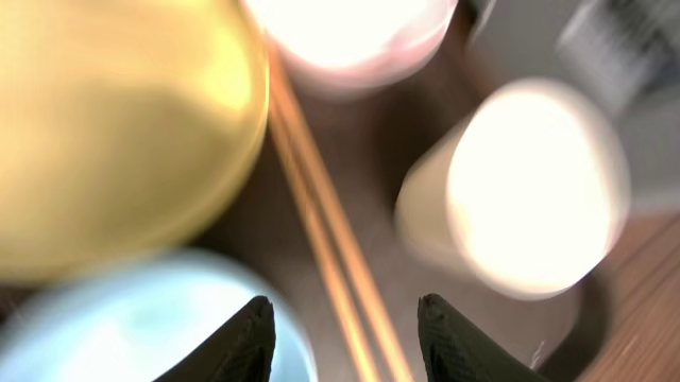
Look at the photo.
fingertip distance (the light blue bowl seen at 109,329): 13 centimetres
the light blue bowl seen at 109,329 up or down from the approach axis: down
